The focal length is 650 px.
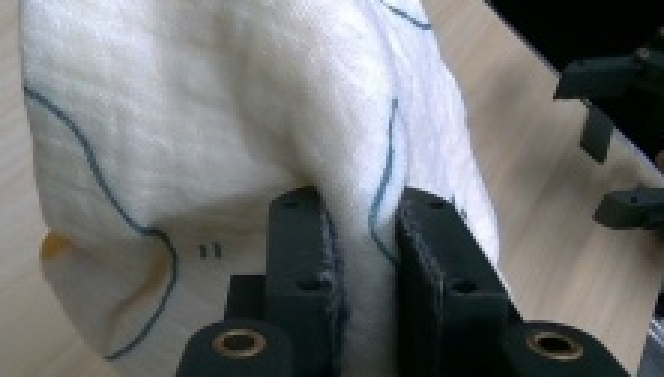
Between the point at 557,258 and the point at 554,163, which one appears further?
the point at 554,163

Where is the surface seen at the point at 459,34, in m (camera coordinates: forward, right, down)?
(0.425, 0.082, -0.100)

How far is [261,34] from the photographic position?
0.09 m

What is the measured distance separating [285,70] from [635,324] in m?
0.36

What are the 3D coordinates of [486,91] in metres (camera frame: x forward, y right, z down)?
(0.412, 0.096, -0.061)

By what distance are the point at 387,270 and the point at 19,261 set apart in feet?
0.59

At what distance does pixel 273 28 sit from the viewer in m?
0.09

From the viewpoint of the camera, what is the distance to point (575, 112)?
45.2cm

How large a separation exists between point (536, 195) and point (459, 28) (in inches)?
4.78

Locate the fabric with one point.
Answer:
[216, 67]

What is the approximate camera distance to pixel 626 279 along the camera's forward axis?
1.297 ft

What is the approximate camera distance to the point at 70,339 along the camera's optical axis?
22.1cm

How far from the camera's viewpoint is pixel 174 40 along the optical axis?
90 mm

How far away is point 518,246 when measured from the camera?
36.0 cm

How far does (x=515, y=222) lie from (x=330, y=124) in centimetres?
30.0

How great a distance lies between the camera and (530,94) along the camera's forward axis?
43.3cm
